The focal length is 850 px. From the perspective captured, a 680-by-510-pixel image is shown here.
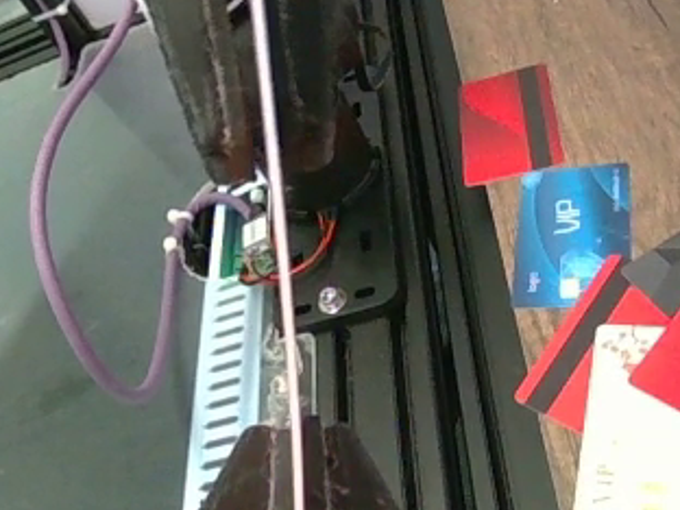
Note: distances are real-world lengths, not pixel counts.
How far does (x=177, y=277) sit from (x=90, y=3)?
347 millimetres

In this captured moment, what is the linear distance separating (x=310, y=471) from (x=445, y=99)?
460 millimetres

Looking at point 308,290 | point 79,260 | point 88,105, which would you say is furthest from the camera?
point 88,105

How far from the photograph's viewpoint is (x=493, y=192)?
45.9 cm

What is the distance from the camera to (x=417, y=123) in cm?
52.1

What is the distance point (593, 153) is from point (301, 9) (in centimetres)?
38.6

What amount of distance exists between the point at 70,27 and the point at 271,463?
2.393ft

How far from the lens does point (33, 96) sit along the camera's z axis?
0.74 m

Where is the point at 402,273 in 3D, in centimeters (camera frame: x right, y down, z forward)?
(3.1, 0.9, 44.4)

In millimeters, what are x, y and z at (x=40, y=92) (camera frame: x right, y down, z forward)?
(-270, -146, 739)

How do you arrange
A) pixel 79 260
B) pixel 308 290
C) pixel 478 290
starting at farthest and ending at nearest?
1. pixel 79 260
2. pixel 308 290
3. pixel 478 290

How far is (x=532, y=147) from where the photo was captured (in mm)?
468

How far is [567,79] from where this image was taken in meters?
0.49

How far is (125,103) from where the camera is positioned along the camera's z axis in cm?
66.9

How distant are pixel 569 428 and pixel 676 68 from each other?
215 mm

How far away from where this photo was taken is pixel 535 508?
1.156ft

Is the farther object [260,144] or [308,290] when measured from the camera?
[308,290]

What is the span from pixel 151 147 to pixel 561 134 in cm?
29.9

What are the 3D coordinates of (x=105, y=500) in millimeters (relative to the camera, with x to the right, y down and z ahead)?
(-118, 122, 432)

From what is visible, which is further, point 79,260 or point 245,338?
point 79,260

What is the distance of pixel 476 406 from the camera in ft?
1.28

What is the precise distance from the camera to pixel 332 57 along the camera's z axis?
92mm

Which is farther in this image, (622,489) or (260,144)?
(622,489)
